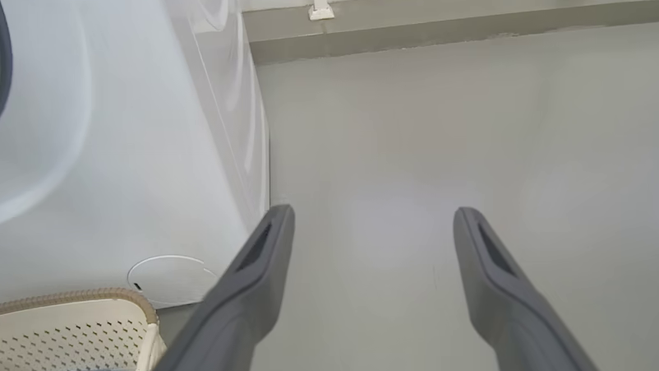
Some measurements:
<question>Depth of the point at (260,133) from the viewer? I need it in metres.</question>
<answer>About 0.69 m from the camera.</answer>
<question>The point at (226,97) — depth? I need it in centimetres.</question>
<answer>Close to 45 cm.</answer>
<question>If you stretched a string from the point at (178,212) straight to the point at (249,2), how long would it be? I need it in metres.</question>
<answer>0.85 m or so.</answer>
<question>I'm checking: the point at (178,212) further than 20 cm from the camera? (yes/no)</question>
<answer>Yes.</answer>
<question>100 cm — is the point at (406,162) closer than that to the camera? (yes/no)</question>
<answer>Yes.</answer>
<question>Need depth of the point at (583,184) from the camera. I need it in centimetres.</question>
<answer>It's roughly 65 cm from the lens.</answer>
